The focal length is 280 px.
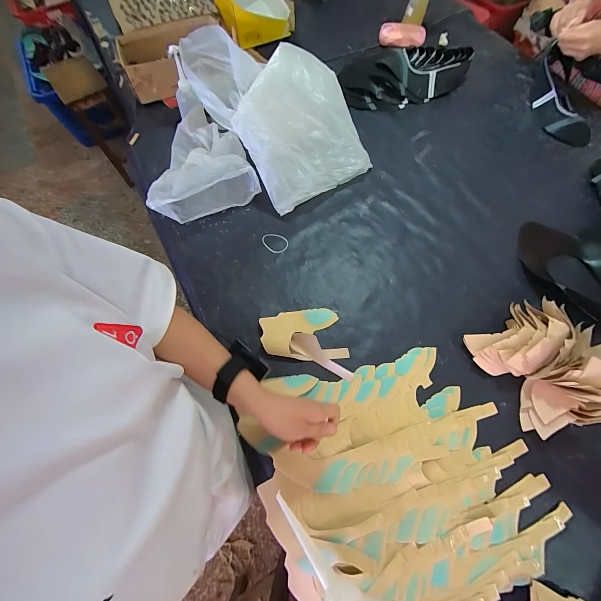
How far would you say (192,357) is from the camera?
363 millimetres

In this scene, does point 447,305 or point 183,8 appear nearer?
point 447,305

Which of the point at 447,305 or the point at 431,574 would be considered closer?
the point at 431,574

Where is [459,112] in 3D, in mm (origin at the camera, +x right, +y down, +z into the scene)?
(451, -535, 794)

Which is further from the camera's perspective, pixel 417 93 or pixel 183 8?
pixel 183 8

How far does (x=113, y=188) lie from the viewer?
171.2 centimetres

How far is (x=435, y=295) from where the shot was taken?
585 mm

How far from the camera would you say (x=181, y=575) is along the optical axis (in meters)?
0.241

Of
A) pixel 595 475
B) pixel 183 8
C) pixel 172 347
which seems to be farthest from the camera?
pixel 183 8

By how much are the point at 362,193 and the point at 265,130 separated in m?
0.267

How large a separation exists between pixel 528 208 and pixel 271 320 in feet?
2.186

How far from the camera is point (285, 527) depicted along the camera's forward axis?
1.411 feet

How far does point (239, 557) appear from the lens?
1.011 meters

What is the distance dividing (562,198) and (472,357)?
497 millimetres

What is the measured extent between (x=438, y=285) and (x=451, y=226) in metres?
0.164

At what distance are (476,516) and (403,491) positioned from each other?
0.112 m

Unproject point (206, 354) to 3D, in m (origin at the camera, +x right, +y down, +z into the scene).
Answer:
(-0.124, 0.071, 0.369)

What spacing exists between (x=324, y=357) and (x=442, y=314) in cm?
25.5

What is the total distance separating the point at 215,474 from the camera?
1.217 ft

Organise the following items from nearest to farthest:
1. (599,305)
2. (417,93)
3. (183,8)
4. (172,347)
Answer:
(172,347)
(599,305)
(417,93)
(183,8)

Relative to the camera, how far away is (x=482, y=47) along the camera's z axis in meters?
0.871

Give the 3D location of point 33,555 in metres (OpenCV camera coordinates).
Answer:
(-0.142, 0.135, 0.148)

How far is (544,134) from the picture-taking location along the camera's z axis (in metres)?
0.754
